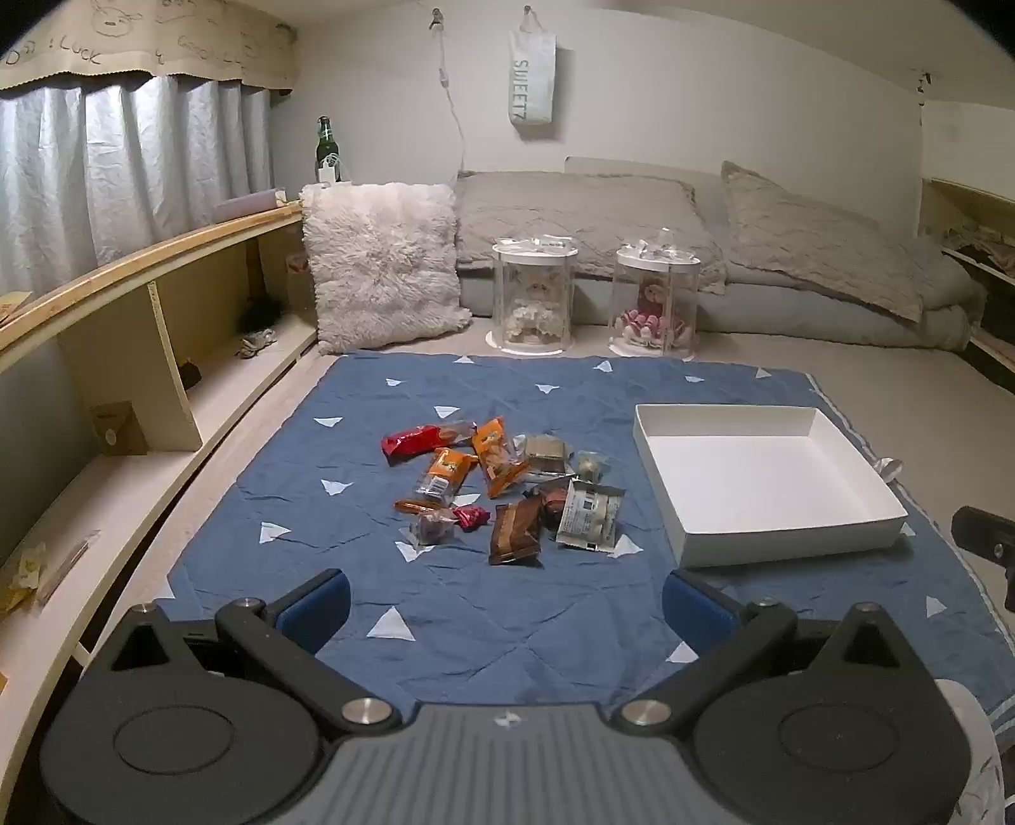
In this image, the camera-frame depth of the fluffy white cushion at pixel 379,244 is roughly 84.5 centimetres.
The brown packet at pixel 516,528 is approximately 4.8 centimetres in width.
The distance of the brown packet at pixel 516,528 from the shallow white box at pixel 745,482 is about 31.9 centimetres.
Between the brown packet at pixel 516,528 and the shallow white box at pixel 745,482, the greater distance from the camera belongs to the shallow white box.
